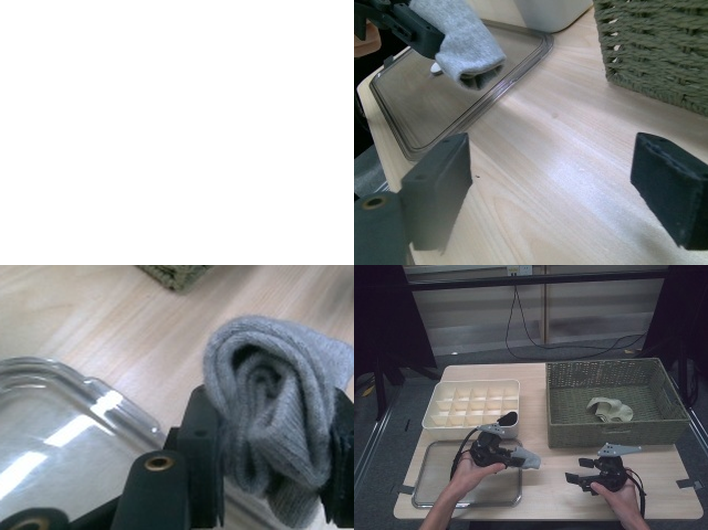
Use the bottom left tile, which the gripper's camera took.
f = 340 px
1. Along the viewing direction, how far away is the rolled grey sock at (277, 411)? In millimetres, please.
79 mm
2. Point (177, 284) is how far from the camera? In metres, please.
0.202 m
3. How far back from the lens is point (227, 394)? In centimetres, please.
8.9 cm
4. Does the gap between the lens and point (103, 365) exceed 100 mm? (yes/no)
Yes
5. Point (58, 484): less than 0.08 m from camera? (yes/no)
No
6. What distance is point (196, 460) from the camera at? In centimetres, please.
7.4 cm
